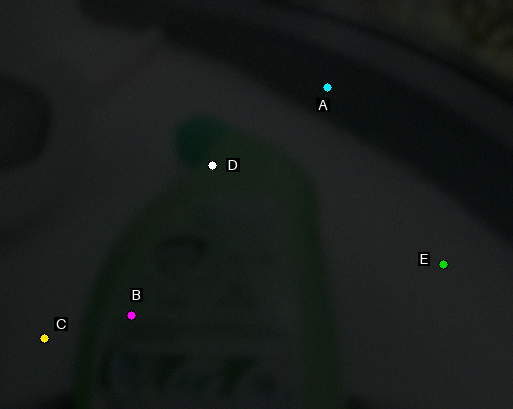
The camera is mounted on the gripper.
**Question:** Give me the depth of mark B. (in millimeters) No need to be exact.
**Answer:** Roughly 80 millimeters from the viewpoint.

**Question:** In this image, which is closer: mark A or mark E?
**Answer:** The closer one is mark E.

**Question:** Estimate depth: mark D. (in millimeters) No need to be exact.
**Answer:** The depth is 126 millimeters.

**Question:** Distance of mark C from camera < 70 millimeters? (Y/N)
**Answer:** N

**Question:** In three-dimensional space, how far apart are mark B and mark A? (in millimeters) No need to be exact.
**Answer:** About 191 millimeters apart.

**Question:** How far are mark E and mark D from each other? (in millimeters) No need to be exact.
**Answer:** My estimate is 124 millimeters.

